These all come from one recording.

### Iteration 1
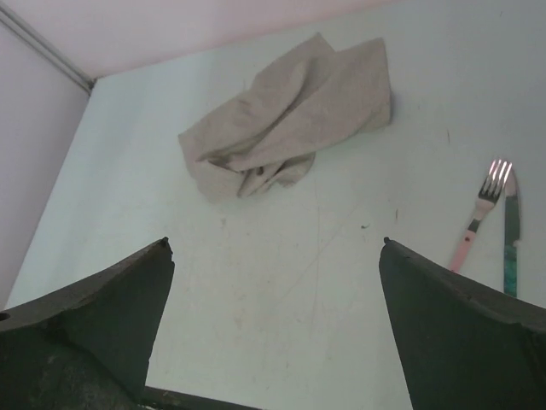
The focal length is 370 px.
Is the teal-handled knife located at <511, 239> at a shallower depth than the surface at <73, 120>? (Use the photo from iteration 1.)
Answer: yep
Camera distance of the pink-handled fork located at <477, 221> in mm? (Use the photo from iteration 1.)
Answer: 462

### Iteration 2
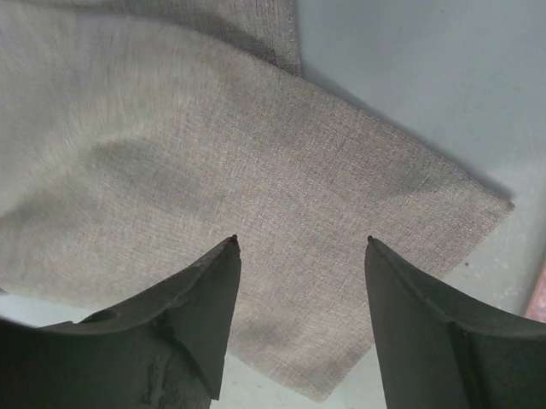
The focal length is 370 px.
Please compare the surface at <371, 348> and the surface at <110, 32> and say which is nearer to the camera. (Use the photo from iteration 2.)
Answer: surface at <110, 32>
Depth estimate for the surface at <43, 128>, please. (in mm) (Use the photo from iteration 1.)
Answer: 940

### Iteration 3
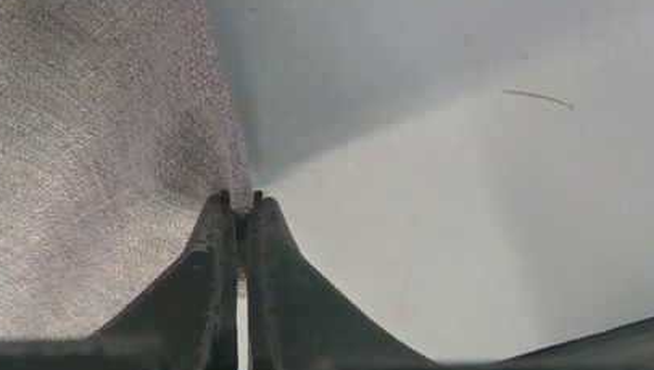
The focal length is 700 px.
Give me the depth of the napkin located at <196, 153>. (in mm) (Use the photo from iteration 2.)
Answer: 192
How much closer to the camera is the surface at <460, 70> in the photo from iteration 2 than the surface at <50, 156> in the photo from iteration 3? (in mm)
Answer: 25
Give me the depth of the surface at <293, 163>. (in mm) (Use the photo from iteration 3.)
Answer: 155
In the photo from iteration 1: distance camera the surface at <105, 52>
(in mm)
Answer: 924
